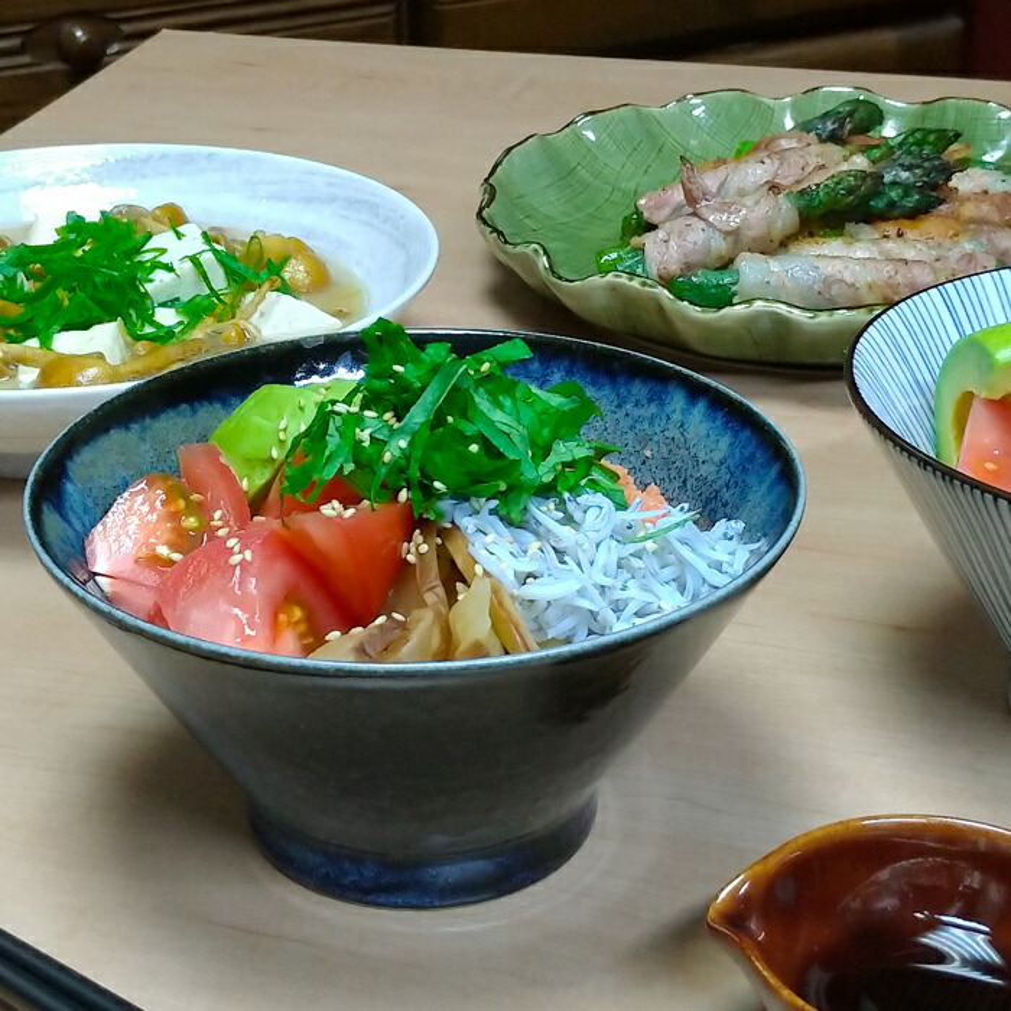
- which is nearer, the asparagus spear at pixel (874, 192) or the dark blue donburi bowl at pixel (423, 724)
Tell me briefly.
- It looks like the dark blue donburi bowl is nearer.
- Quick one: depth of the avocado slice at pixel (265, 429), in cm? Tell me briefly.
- It's about 45.9 centimeters away.
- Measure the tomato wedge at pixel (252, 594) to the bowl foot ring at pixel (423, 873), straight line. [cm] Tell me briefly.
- Looks like 6.7 centimeters.
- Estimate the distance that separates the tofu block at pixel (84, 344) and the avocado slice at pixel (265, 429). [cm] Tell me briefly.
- Best guess: 16.5 centimeters.
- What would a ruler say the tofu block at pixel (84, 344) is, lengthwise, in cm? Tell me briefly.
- Roughly 3.2 centimeters.
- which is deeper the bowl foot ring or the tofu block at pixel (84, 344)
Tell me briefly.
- I think the tofu block.
